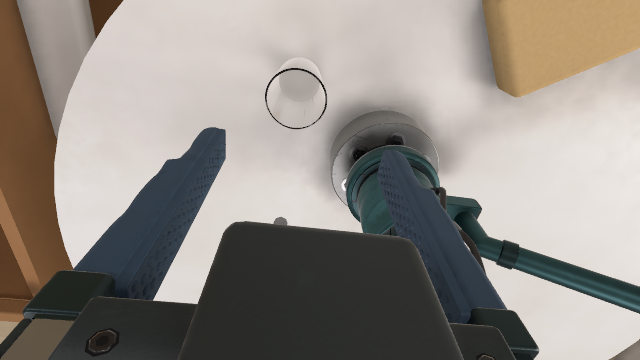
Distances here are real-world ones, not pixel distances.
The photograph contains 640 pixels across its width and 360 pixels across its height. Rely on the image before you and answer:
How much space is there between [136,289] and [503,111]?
0.486 metres

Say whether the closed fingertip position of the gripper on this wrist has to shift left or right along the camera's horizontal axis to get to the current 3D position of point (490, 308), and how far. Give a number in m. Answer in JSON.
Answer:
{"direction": "right", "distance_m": 0.052}

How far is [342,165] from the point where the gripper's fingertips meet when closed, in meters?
0.264

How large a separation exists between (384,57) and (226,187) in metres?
0.297

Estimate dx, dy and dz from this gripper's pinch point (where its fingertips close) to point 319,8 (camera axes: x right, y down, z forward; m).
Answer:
(0.007, -0.187, 0.207)

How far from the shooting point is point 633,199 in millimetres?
520

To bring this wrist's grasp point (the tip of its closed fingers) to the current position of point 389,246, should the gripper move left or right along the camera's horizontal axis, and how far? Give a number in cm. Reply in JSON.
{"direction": "right", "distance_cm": 1.9}

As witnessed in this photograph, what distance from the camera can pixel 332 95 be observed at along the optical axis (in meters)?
0.427

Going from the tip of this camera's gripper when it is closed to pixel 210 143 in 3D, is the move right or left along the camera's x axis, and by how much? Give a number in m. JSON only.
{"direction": "left", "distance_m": 0.041}

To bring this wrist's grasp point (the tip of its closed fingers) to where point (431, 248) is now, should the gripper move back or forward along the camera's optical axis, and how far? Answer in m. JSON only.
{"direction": "back", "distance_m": 0.065}

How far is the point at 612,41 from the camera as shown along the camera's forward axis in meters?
0.351

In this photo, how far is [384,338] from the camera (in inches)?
1.41

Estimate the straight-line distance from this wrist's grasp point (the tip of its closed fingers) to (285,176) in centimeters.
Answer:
32.5

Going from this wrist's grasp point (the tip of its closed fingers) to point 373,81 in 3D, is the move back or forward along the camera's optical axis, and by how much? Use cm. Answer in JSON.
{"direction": "forward", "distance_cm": 25.0}

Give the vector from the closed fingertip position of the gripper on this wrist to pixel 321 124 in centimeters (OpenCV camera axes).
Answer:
(1.0, -6.4, 27.9)

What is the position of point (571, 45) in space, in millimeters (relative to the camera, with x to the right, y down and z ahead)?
(277, -148, 352)

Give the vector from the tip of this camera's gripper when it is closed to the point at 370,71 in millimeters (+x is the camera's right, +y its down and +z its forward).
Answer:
(73, -126, 244)

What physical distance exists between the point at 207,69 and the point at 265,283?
421mm

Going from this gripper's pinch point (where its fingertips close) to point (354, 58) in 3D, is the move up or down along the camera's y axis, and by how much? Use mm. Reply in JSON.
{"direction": "up", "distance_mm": 140}

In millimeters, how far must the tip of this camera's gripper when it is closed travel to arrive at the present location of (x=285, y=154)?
306
